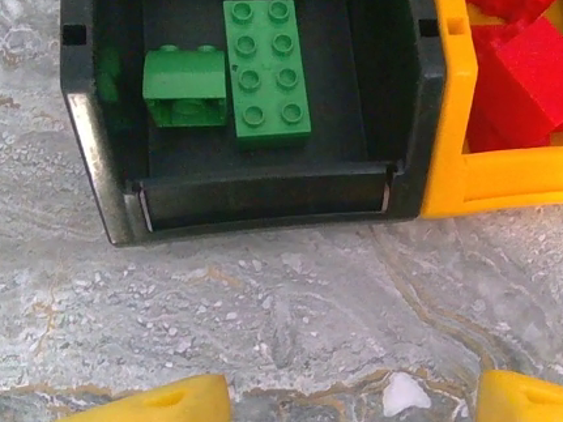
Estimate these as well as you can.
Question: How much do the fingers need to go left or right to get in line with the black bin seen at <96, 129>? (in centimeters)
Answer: 7.9 to the left

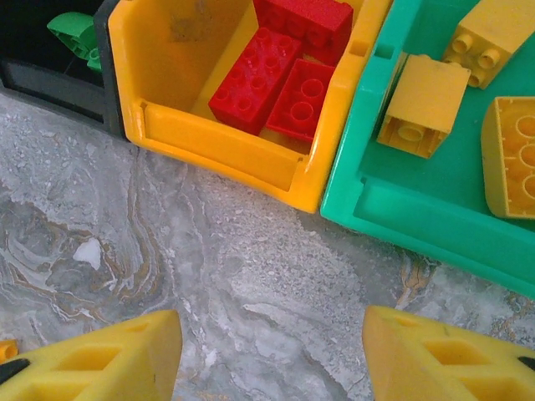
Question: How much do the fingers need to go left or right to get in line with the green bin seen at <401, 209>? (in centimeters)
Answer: 5.8 to the right

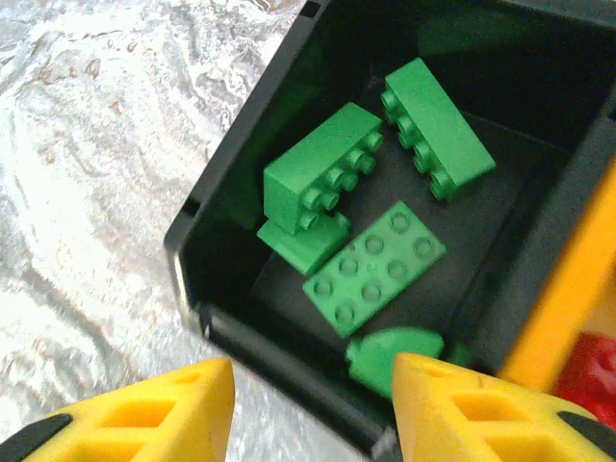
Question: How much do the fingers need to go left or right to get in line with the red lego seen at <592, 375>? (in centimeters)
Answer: 11.1 to the right

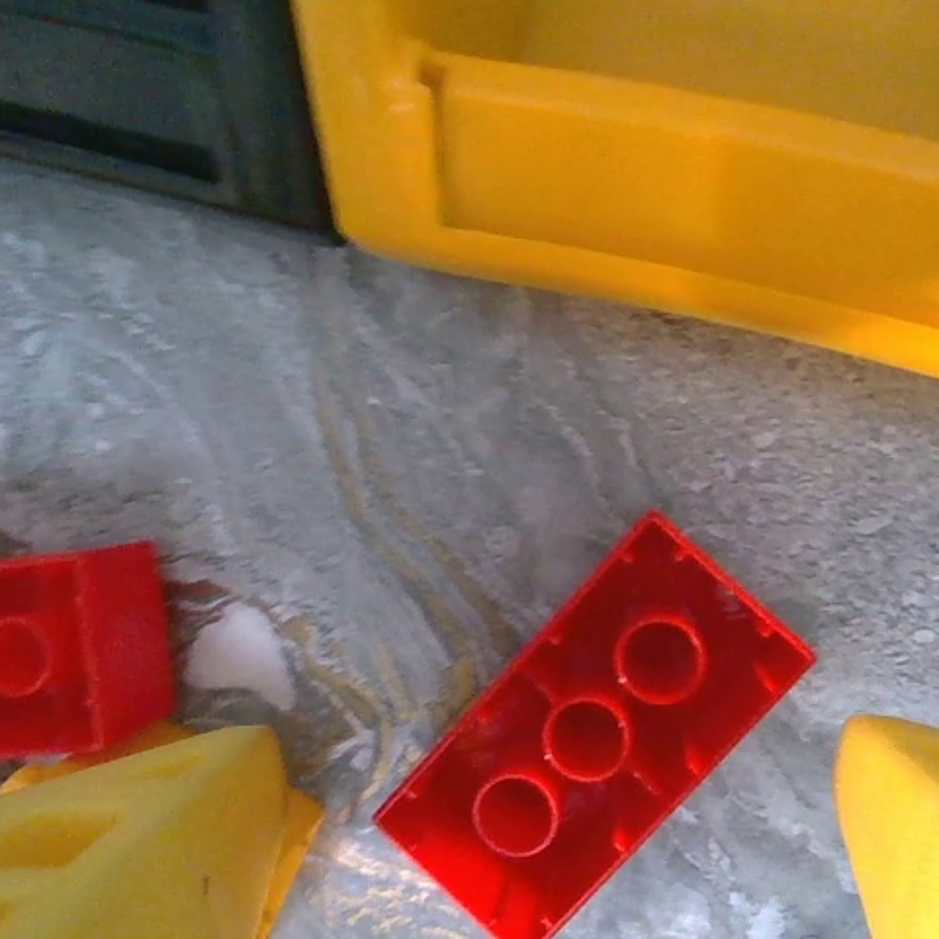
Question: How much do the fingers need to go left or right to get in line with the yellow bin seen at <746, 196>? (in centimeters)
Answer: 2.1 to the right

